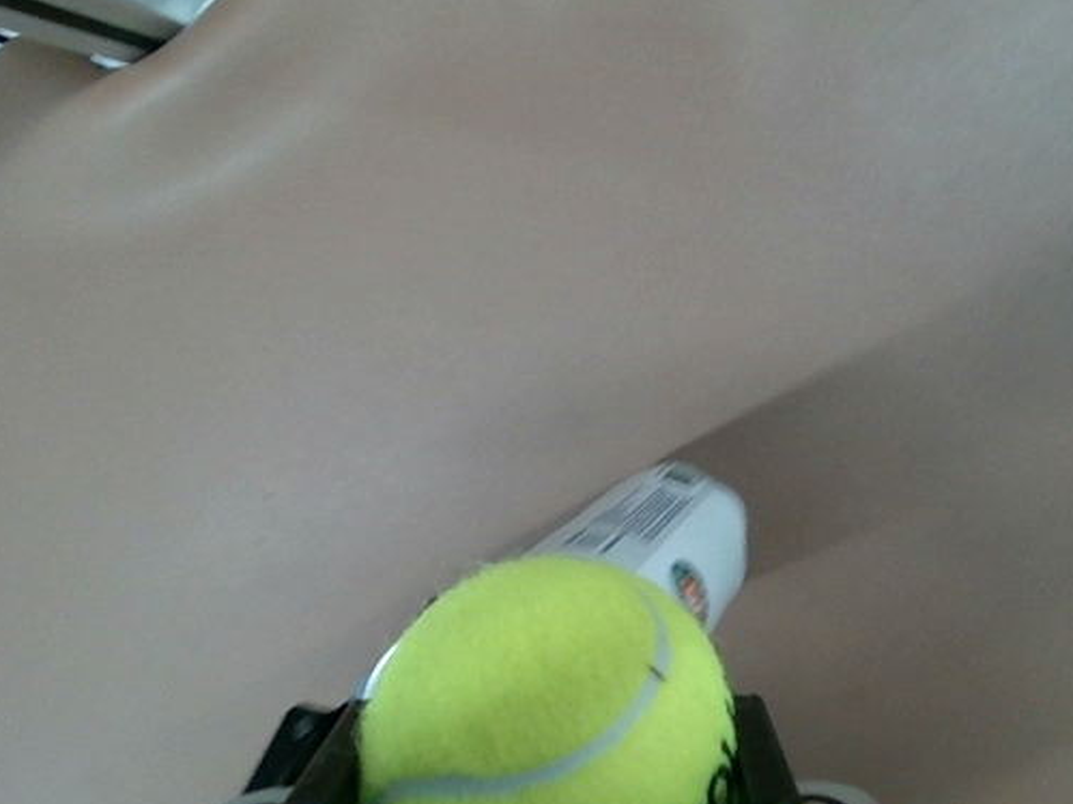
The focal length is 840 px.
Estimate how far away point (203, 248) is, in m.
0.446
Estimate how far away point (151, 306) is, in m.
0.461
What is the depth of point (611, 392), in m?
0.410
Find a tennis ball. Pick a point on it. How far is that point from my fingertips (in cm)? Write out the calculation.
Where the fingertips would meet: at (556, 729), depth ≈ 16.4 cm
Tennis ball: at (547, 734), depth ≈ 11.3 cm
Forward = object depth - fingertip depth = 11.3 - 16.4 = -5.1 cm
Right of the fingertips ≈ 0.2 cm
Down from the fingertips ≈ -1.8 cm
Distance = √(forward² + right² + down²) = √((-5.1)² + 0.2² + (-1.8)²) = 5.4 cm
